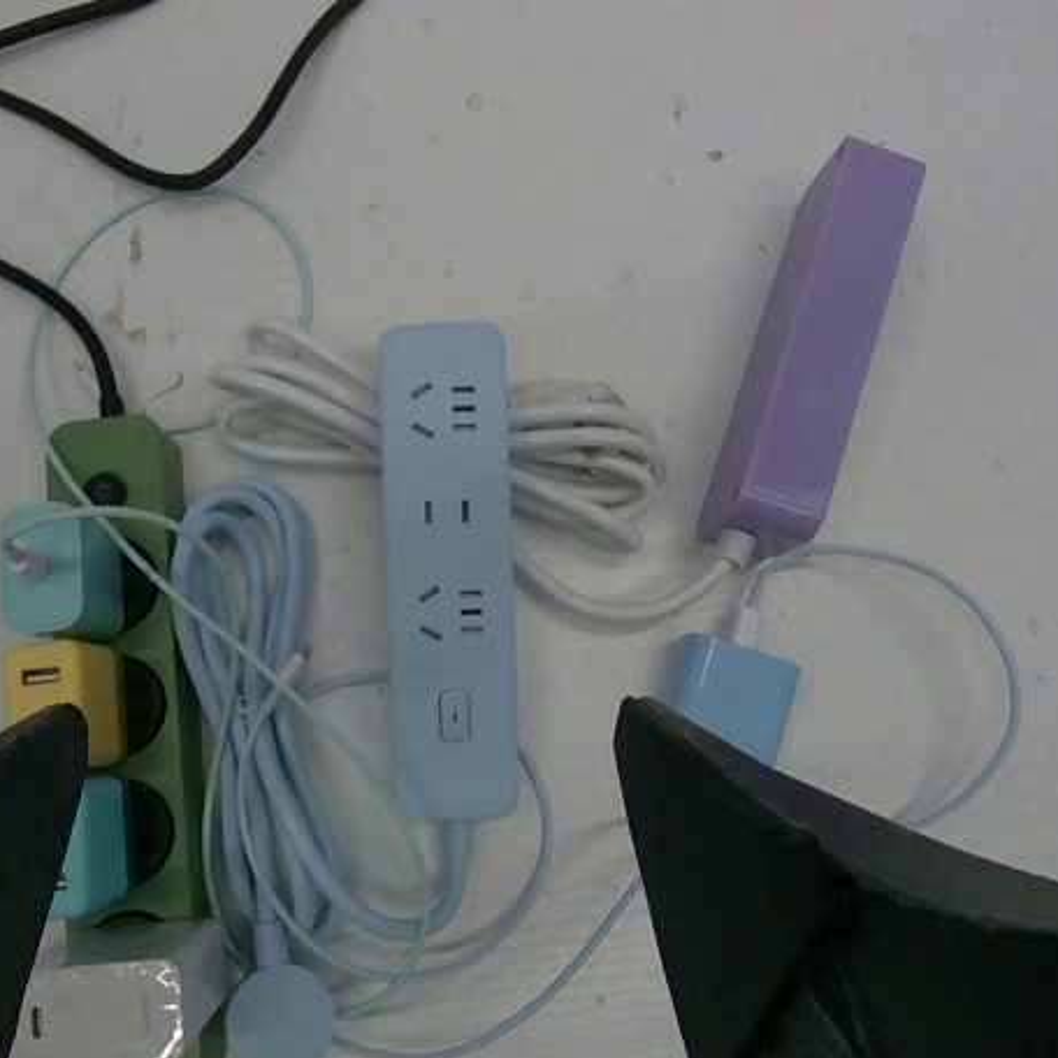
longest extent of the blue power strip located at (441, 372) = 7 inches
the light-blue block located at (96, 875) distance to camera = 11 inches
